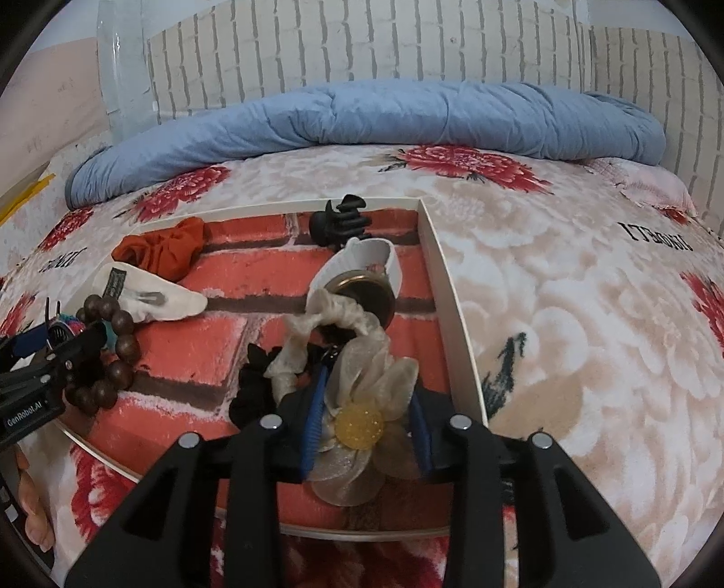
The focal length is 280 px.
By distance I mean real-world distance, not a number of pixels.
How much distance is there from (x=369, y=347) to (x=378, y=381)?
1.4 cm

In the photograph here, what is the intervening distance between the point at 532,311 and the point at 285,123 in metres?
0.578

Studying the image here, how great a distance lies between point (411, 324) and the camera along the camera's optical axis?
0.168 metres

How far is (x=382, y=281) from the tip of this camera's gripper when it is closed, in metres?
0.048

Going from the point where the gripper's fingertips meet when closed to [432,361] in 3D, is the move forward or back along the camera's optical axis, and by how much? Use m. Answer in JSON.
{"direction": "forward", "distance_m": 0.019}

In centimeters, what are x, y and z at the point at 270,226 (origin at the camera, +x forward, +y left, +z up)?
(25.3, 8.9, 6.7)

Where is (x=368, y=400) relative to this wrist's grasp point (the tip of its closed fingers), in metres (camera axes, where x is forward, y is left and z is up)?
(-0.030, -0.001, -0.002)

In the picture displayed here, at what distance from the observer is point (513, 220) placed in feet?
0.825

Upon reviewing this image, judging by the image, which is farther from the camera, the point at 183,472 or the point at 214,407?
the point at 214,407

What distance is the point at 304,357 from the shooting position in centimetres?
11.6

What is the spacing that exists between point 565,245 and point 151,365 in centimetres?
36.4

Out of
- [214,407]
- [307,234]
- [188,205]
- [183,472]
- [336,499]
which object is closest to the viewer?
[183,472]

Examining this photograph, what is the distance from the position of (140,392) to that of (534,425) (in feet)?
0.769

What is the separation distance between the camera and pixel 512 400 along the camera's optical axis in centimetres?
12.9

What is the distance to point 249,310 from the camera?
184mm

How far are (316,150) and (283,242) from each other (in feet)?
1.198

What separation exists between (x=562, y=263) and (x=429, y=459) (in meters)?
0.221

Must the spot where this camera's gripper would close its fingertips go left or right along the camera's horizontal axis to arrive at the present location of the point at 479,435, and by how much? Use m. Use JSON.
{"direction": "right", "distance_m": 0.033}

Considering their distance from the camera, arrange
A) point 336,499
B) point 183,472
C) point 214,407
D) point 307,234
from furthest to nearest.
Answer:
1. point 307,234
2. point 214,407
3. point 336,499
4. point 183,472

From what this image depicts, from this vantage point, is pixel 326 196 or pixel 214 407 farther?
pixel 326 196

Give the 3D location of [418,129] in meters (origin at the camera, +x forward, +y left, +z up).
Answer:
(0.494, -0.116, 0.345)

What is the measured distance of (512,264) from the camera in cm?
20.8

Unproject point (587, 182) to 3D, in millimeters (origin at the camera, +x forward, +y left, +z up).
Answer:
(407, -472, 241)

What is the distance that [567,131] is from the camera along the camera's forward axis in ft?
1.412

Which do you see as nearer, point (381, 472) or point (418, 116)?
point (381, 472)

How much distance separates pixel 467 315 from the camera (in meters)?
0.178

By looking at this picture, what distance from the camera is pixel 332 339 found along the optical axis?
123 mm
